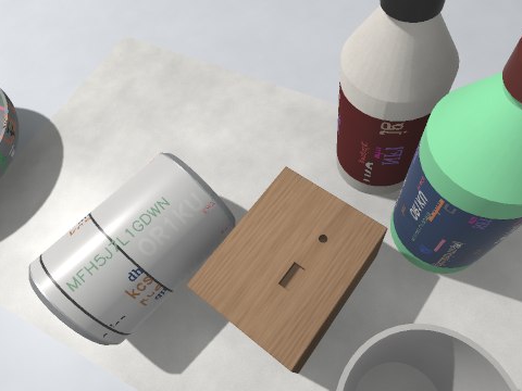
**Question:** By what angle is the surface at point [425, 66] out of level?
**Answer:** 58 degrees

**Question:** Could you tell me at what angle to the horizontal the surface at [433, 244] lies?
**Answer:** 90 degrees

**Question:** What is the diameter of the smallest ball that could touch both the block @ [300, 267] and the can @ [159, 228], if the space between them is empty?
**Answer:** 10 mm

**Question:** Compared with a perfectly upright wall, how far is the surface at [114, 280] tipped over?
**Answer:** 51 degrees

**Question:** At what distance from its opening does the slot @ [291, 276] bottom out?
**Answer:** 5 mm

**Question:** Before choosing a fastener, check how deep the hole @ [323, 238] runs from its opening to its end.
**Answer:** 8 mm

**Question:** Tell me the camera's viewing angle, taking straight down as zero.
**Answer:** 28 degrees

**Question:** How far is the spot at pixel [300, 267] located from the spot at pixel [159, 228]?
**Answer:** 87 mm

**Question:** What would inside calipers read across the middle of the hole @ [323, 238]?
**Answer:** 5 mm

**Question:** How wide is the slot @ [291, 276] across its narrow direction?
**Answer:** 8 mm

